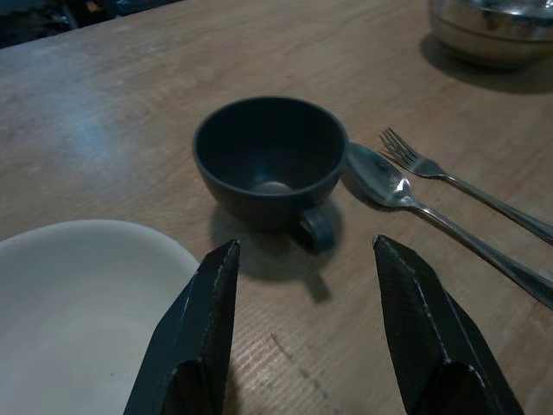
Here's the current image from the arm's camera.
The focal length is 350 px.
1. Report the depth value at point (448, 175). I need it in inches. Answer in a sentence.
Point (448, 175) lies at roughly 11.1 in from the camera.
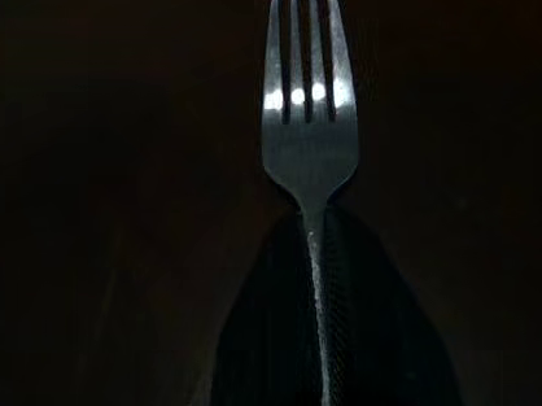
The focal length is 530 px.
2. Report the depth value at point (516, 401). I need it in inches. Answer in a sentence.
Point (516, 401) lies at roughly 4.2 in from the camera.
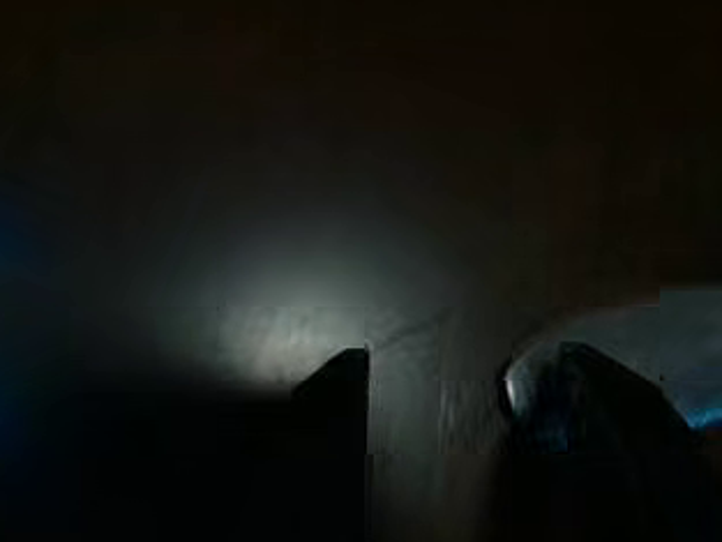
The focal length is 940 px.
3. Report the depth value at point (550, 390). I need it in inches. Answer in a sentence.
Point (550, 390) lies at roughly 4.5 in from the camera.
